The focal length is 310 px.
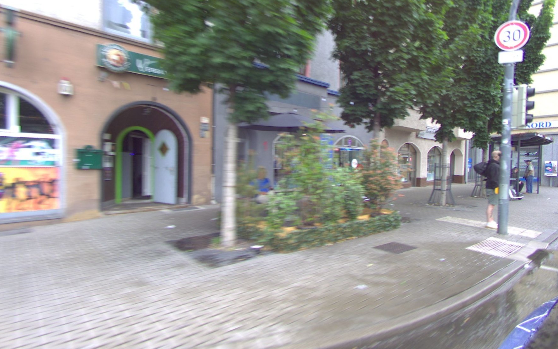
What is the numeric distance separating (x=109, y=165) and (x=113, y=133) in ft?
2.79

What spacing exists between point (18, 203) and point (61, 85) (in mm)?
2627

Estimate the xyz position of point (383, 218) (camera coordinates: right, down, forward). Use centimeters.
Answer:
(222, 90, 673)

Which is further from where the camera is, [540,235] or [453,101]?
[453,101]

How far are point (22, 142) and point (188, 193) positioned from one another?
403cm

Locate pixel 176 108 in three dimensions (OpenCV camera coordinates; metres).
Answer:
(-2.87, -1.79, 8.76)

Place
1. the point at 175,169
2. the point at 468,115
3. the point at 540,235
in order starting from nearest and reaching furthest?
the point at 540,235 → the point at 175,169 → the point at 468,115

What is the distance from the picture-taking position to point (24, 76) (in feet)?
21.4

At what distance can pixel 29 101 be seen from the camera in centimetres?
677

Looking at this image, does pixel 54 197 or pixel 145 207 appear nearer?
pixel 54 197

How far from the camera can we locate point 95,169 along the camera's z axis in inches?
295

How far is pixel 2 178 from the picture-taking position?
6546 millimetres

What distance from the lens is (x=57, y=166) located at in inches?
283

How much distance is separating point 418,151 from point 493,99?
8881mm

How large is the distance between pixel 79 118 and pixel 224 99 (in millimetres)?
4100

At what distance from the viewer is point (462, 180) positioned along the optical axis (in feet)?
77.5

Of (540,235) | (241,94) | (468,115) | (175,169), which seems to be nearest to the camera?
(241,94)

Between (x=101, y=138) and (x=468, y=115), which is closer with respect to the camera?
(x=101, y=138)

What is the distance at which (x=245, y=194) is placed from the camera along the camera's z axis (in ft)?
20.0

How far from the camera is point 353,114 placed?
27.5 ft

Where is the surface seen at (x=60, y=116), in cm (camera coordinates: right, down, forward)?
(-492, -126, 698)

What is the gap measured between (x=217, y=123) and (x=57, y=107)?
4.09m

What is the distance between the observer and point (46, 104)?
6.79m
